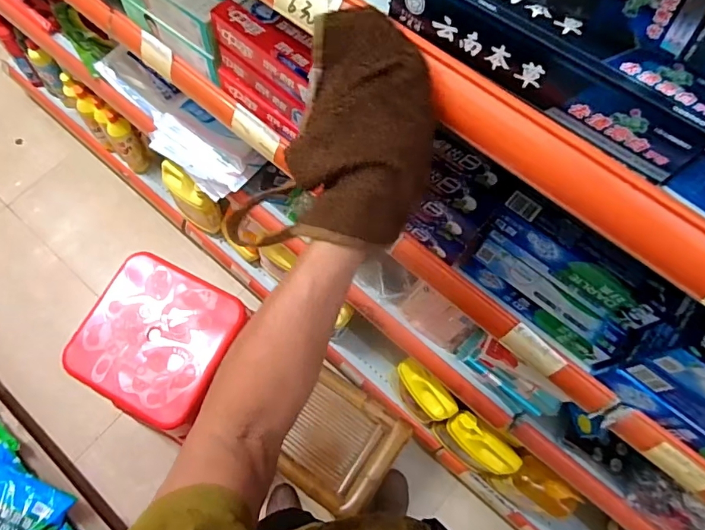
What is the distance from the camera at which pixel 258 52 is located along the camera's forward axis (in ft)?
1.912

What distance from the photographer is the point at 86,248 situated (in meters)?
1.442

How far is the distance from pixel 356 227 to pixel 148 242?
1321mm

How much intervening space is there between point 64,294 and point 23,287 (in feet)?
0.509

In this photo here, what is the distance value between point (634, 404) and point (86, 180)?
1605 mm

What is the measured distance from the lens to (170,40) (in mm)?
687

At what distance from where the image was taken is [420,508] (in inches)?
48.66

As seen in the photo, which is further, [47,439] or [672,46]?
[47,439]

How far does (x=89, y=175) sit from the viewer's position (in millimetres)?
1500

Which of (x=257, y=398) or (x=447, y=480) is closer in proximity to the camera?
(x=257, y=398)

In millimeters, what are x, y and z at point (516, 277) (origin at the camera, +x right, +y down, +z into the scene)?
(189, 17, 586)

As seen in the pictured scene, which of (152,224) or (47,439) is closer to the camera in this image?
(47,439)

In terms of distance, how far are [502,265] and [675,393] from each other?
0.209 meters

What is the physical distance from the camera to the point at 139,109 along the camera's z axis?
0.997 meters

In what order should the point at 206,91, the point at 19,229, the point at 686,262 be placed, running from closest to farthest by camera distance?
the point at 686,262
the point at 206,91
the point at 19,229

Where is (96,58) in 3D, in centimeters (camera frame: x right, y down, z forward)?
(-58.9, -47.1, 101.9)

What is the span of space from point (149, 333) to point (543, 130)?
2.558 feet

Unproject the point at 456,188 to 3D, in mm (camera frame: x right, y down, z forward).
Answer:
(113, -85, 554)

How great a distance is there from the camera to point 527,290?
1.912 feet

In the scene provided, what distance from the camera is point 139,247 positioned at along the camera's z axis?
4.801ft

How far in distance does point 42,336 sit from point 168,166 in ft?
2.098

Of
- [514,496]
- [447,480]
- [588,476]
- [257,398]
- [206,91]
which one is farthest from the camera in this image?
[447,480]

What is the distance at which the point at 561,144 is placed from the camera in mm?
366
